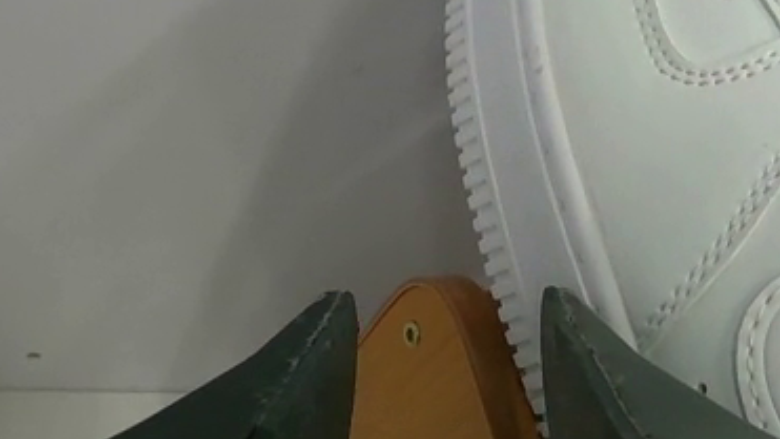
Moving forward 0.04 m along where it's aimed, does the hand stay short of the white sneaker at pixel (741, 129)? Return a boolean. false
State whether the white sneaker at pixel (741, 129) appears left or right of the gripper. right
